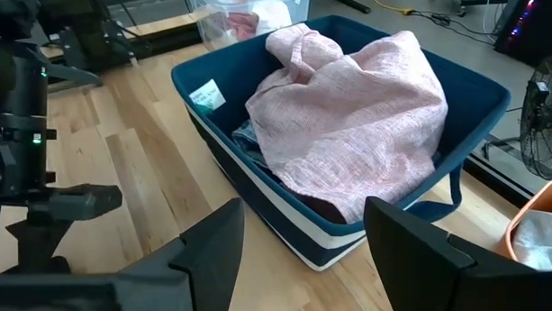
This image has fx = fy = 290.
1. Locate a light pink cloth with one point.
(348, 113)
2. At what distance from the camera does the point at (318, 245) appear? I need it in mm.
228 mm
